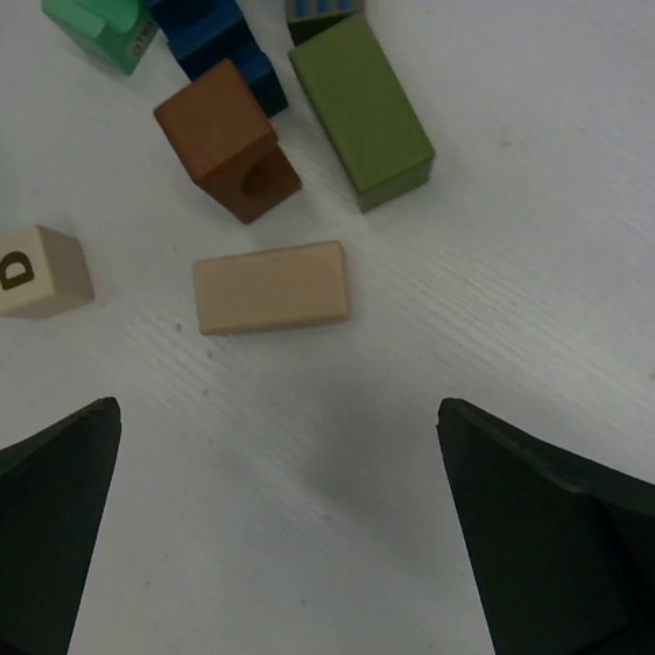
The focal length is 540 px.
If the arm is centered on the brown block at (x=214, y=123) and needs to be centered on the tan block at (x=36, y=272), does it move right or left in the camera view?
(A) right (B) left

(B) left

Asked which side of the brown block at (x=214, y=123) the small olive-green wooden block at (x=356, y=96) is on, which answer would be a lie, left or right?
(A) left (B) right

(A) left

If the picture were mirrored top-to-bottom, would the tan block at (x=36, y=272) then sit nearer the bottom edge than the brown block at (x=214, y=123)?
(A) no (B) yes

(A) no

